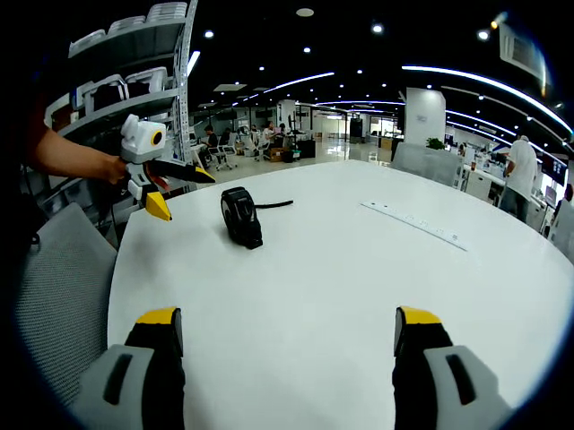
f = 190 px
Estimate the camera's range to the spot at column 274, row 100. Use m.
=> 5.55 meters
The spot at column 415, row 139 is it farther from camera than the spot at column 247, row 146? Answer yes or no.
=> no
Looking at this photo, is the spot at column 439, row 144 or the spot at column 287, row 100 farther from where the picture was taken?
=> the spot at column 287, row 100
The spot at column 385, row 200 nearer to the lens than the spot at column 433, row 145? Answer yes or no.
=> yes
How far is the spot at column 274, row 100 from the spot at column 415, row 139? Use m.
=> 4.65 meters
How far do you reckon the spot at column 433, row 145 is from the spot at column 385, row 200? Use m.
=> 3.69 meters
